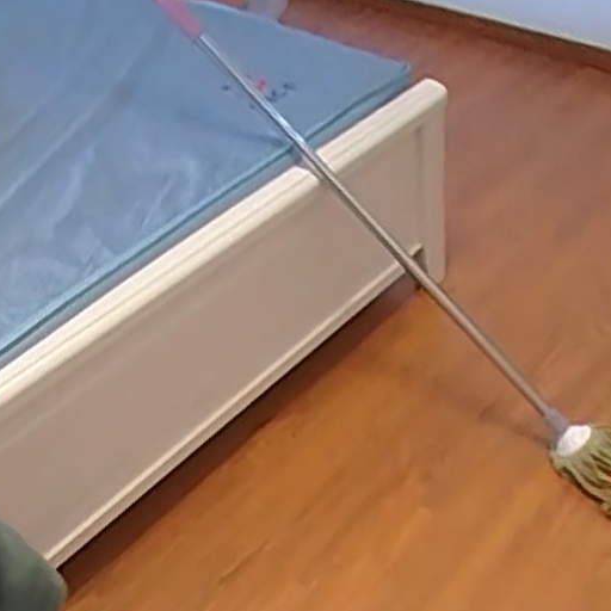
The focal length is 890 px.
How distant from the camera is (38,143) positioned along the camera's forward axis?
187.4cm

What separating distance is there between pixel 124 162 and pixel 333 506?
0.725 meters

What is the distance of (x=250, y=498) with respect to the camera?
1608mm

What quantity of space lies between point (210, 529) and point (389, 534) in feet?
1.050

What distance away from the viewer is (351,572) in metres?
1.506

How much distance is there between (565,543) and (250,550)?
540 mm

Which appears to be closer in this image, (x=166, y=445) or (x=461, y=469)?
(x=461, y=469)

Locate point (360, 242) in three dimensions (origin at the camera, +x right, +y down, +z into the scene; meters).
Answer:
(0.096, -0.107, 1.543)

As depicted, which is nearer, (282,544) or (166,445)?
(282,544)

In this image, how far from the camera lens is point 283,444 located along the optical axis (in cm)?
165.6

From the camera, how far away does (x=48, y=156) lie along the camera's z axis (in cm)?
172.9

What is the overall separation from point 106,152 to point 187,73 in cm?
21.7

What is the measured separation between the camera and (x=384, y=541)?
1.523 m

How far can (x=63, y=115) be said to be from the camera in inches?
73.71

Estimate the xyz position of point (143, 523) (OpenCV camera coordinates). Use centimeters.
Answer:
(-29.7, 40.3, 165.7)

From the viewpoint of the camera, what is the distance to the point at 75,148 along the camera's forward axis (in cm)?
172.2

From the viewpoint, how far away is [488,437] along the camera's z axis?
5.269 ft

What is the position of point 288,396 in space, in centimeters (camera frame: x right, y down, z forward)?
(-3.3, 17.7, 172.7)

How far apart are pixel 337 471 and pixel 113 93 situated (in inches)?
34.11

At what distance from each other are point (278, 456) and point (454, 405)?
345 mm
